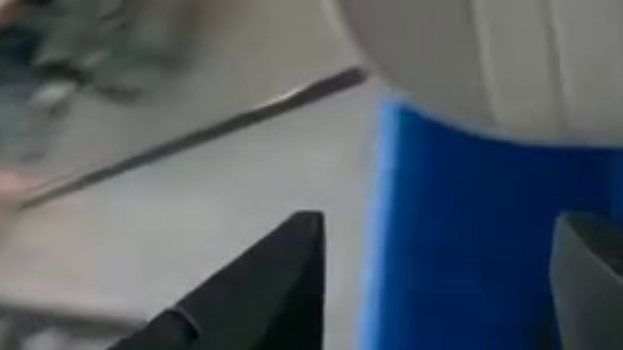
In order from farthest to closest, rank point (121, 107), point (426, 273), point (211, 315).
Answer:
1. point (121, 107)
2. point (426, 273)
3. point (211, 315)

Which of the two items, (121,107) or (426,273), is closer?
(426,273)

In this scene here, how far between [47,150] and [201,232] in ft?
7.167

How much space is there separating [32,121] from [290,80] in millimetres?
2306

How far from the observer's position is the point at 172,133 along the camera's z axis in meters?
3.422

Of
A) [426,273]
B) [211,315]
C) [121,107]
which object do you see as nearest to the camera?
[211,315]

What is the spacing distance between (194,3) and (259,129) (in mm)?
1063

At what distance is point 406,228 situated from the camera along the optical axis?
1.419 ft

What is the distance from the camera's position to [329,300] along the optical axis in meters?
2.246

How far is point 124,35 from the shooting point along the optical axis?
3450 millimetres

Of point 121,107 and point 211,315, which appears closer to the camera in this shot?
point 211,315

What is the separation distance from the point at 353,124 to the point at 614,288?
7.500 feet

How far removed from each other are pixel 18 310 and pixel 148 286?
0.521 meters

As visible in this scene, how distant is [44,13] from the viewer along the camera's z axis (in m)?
3.294

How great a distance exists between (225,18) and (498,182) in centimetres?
294.8

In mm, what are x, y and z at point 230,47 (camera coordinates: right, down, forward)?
(-322, -523, 3193)

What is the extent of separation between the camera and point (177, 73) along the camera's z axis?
354.1 centimetres

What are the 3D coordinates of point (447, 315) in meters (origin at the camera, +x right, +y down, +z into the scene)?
(0.077, 0.077, 0.436)

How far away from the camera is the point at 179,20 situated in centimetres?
369.2

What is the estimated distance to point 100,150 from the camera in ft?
13.377

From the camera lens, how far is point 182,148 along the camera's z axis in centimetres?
328.8

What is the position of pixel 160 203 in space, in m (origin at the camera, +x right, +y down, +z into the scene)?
(-0.614, 0.113, 3.318)
